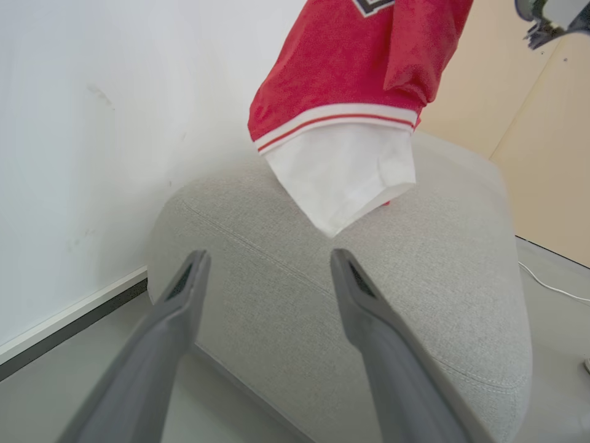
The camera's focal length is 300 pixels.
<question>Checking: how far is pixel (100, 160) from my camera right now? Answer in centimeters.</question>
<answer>44.1 centimetres</answer>
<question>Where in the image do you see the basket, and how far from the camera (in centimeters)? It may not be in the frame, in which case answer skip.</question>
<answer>skip</answer>
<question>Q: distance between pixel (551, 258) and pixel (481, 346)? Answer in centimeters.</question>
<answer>166.8 centimetres</answer>
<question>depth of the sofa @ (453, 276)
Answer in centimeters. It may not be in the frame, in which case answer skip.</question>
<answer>41.2 centimetres</answer>
